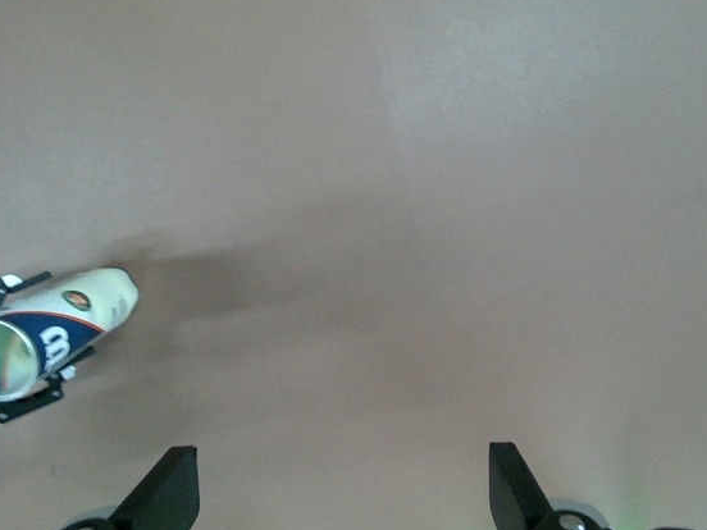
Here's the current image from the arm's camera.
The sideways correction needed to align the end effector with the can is 29 centimetres to the left.
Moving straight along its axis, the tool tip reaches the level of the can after 25 centimetres.
